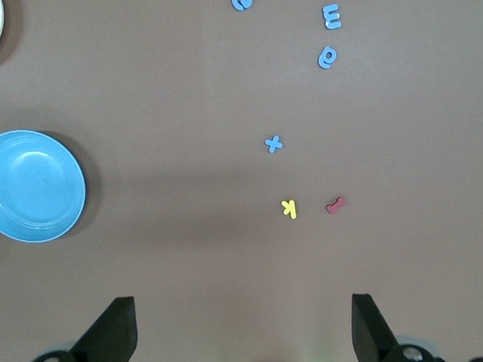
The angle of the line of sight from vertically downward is 12 degrees.
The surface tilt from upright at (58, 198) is 89 degrees.
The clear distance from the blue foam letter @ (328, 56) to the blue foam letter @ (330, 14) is 27 millimeters.
